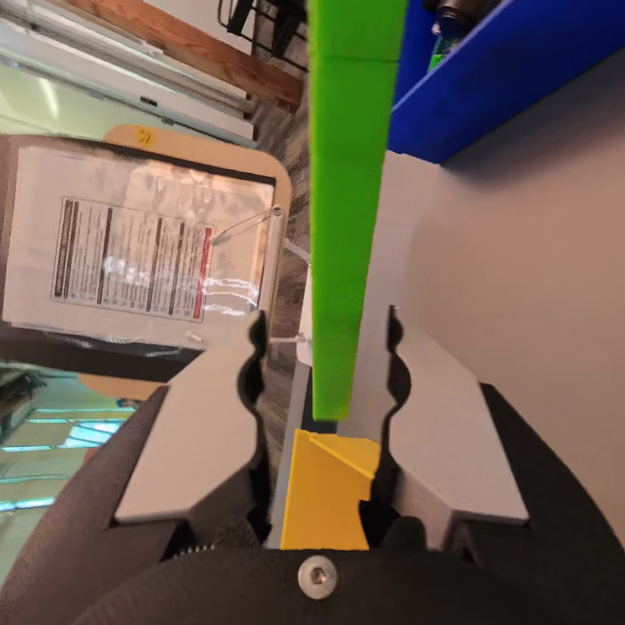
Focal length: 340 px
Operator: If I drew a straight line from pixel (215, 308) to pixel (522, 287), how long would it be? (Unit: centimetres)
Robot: 34.6
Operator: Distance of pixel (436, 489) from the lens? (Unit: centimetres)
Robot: 6.2
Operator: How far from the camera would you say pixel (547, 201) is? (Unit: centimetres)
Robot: 27.4
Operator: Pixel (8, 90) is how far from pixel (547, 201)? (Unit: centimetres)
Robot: 505.6
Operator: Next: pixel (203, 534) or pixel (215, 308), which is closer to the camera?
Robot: pixel (203, 534)
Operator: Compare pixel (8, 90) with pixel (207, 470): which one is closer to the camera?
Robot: pixel (207, 470)
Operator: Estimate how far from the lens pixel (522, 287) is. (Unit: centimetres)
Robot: 27.9
